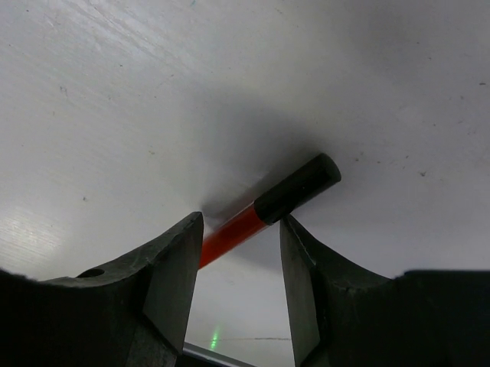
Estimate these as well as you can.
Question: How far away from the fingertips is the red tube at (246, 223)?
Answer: 8 mm

